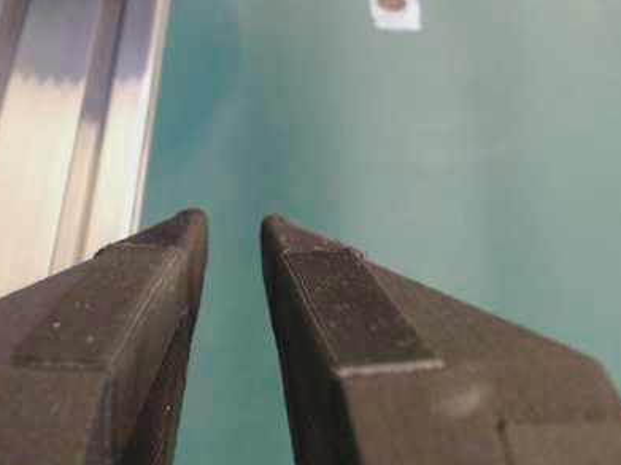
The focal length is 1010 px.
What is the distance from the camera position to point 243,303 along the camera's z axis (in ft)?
0.957

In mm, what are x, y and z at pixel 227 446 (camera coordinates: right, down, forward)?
(-21, 56, 264)

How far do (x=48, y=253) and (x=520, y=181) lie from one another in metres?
0.155

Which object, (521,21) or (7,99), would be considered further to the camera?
(521,21)

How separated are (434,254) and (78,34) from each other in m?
0.140

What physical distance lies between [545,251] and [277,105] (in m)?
0.102

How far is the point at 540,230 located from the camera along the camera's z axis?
0.325m

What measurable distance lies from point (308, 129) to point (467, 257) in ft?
0.230

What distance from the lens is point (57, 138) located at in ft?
1.016

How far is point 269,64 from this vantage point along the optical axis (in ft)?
1.177

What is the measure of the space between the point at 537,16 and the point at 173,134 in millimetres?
159

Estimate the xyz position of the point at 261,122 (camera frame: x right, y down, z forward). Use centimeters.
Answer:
(-1.7, -3.7, 33.9)

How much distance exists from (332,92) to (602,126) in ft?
0.317

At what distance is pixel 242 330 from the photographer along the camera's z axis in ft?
0.939

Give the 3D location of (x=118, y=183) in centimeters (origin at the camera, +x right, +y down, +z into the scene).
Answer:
(-5.8, -1.5, 30.1)

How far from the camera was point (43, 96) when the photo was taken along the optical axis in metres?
0.319

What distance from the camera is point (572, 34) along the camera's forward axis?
0.393m

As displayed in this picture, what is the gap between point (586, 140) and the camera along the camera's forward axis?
13.98 inches

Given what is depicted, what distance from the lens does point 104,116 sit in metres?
0.320

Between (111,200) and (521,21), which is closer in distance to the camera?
(111,200)
